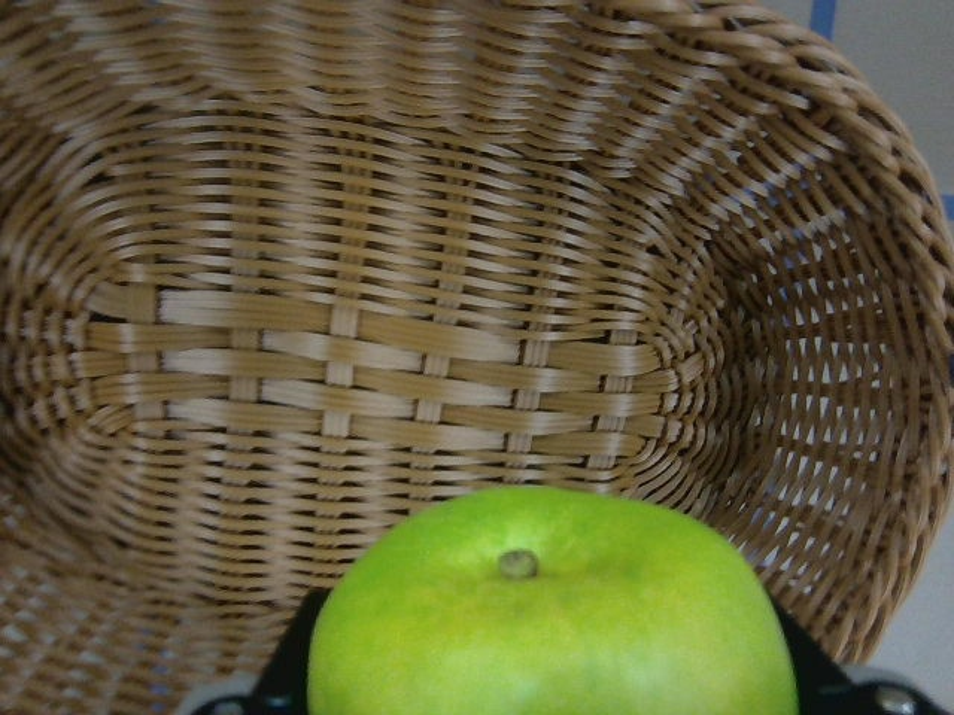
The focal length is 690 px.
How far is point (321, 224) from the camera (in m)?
0.230
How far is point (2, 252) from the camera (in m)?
0.213
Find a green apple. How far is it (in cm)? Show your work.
Location: (512, 599)
Edges: (328, 600), (768, 600)
Apparent span = 768 - 328 = 440 px
True span ≈ 8.6 cm
Depth = focal length * true span / apparent span = 690 * 8.6 / 440 = 13.5 cm
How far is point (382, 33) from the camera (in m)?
0.198
